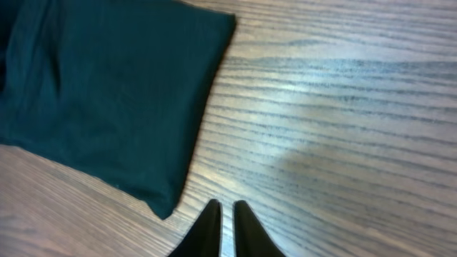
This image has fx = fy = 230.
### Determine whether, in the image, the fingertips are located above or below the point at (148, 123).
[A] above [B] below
B

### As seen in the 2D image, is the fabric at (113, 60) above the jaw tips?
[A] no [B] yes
B

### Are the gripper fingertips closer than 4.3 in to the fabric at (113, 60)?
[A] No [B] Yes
A

